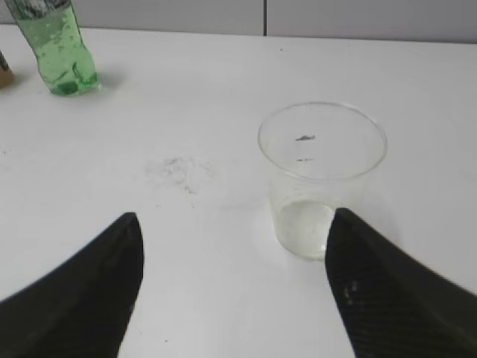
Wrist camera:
### With the camera held level facing south, which way from centre lies the cup, west or east?
A: east
B: west
B

### Someone who gets it right says the cup is on which side of the gripper in the camera view, right or left?
A: right
B: left
A

### From which side should air be blown at the bottle at pixel (47,22) to move it toward the photo's middle, right or left?
A: right
B: left
B

### If the bottle at pixel (47,22) were removed, would the number of items to the left of the gripper, from the camera's view, go down?
A: no
B: yes
B

